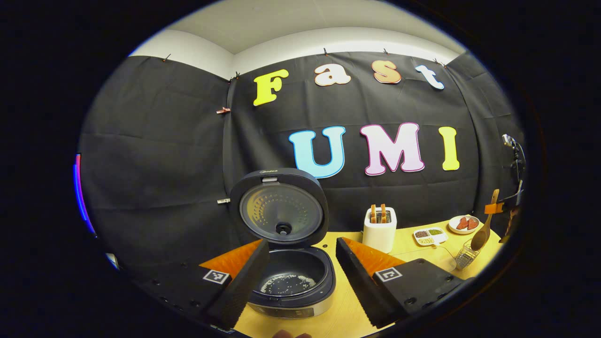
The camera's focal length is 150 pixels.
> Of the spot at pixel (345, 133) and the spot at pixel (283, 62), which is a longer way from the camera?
The spot at pixel (283, 62).
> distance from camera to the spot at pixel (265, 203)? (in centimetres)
36.2 cm.
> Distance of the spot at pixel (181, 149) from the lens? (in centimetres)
68.5 cm.
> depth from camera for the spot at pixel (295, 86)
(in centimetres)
90.6 cm.
